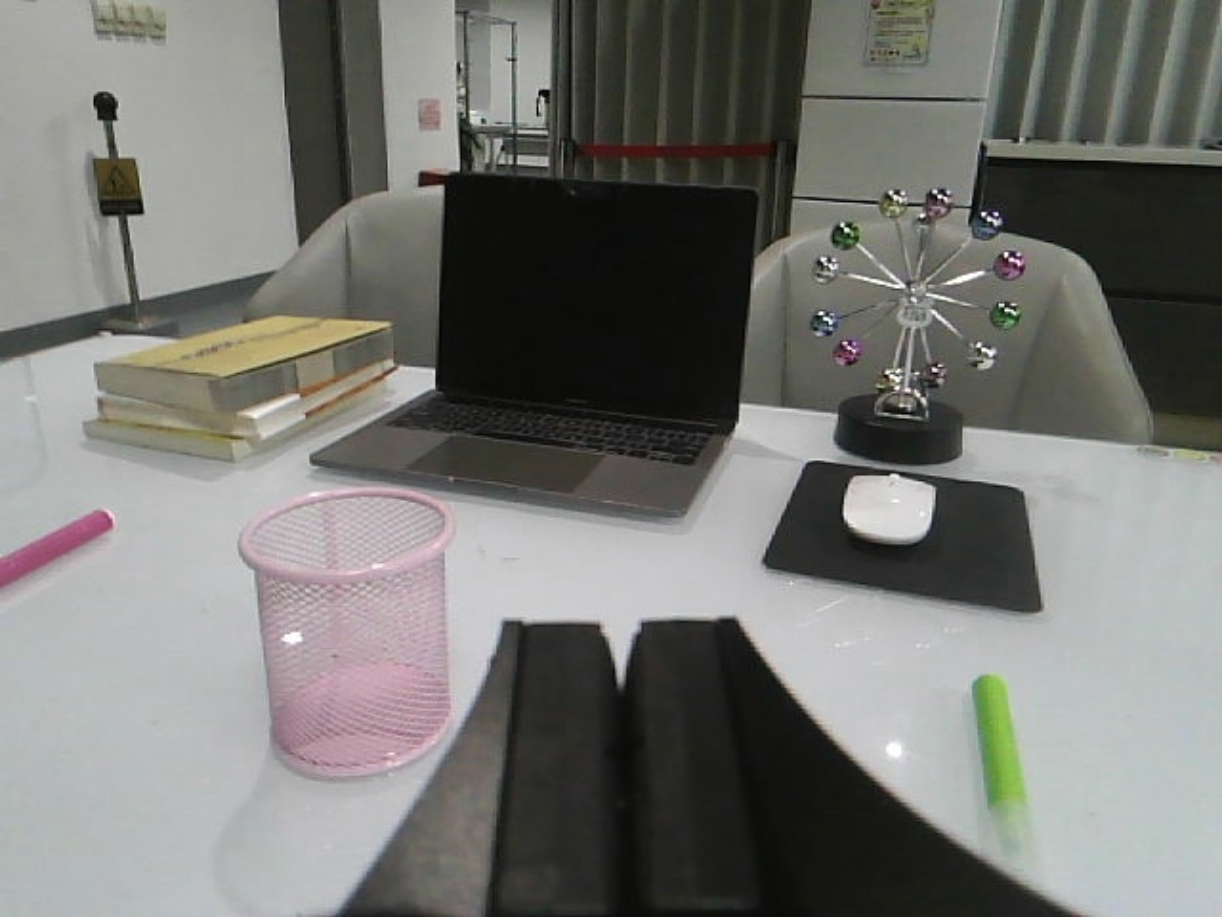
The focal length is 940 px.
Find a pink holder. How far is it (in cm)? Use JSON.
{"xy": [358, 574], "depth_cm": 37.2}
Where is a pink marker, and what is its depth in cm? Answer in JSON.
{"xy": [96, 524], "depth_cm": 61.1}
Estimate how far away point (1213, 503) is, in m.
0.709
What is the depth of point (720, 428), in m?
0.820
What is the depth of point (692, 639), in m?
0.113
